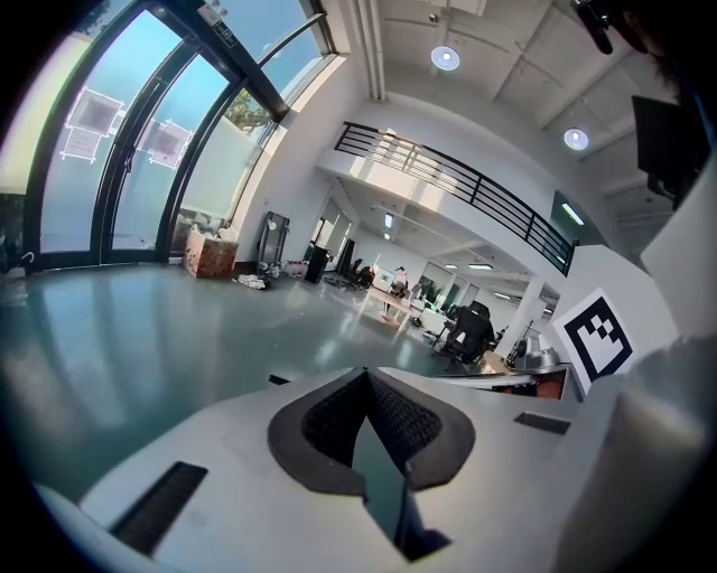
Question: Where along the depth axis is pixel (x=463, y=151), counting from the camera? Roughly is fine.
Answer: 2.6 m

Question: how far is it pixel (x=326, y=168) to pixel (x=355, y=275)
Roughly is fine.
Answer: 3.6 m

Question: Pixel (x=355, y=275) is how far from the camera? Roughly is fine.
Answer: 5.9 m

Question: Which is farther out, pixel (x=364, y=188) or pixel (x=491, y=205)?
Answer: pixel (x=364, y=188)

Question: Can you tell if pixel (x=326, y=168) is closer to the camera than pixel (x=222, y=384)? Yes or no?
Answer: no

